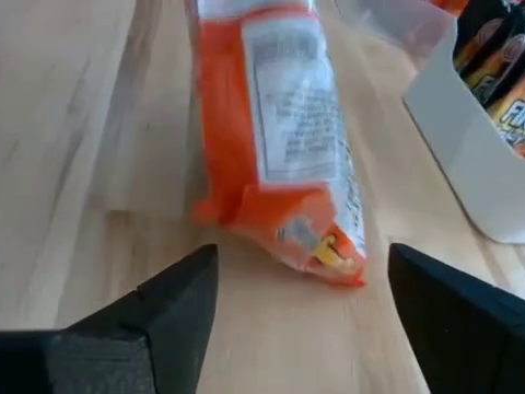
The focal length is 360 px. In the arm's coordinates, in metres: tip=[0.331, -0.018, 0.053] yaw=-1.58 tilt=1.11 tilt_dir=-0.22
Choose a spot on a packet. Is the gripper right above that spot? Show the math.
Packet: at (283, 196)
Spot straight below the gripper: (238, 328)
Gap right in the picture: about -0.013 m (measured parallel to the ground, though from here the point appears right of the landing spot)
Gap up in the picture: about 0.012 m
Picture right, in the arm's axes = (cos(yaw), sin(yaw)) = (cos(-1.58), sin(-1.58)) = (-0.009, -1.000)
Picture up, in the arm's axes = (-sin(yaw), cos(yaw)) = (1.000, -0.009)
Move = gap right * picture right + gap up * picture up = -0.013 * (-0.009, -1.000) + 0.012 * (1.000, -0.009) = (0.012, 0.013) m
Target = tip + move = (0.331, -0.018) + (0.012, 0.013) = (0.343, -0.005) m
Length of the move = sqrt(0.012^2 + 0.013^2) = 0.018 m
Lined up (within 0.02 m)? 0.018 < 0.02, so yes
